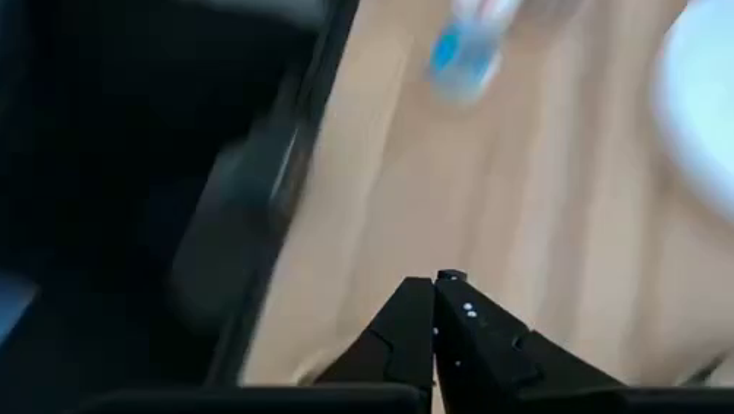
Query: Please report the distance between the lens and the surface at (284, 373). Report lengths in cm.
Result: 26.2 centimeters
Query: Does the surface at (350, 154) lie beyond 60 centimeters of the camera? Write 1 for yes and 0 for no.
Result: 0
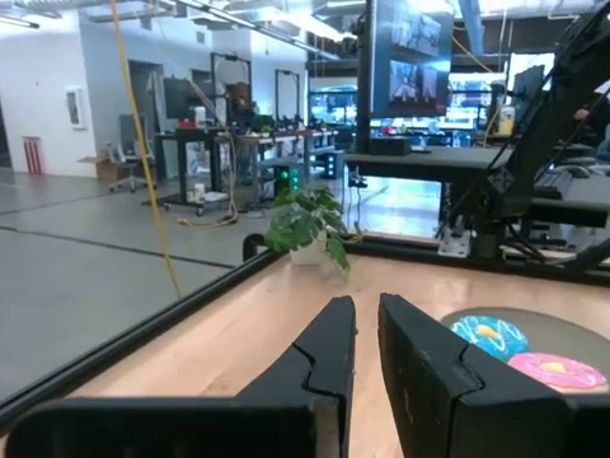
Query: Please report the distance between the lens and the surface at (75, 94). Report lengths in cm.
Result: 510.6 centimeters
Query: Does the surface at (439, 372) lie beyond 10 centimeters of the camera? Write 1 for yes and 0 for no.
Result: 0
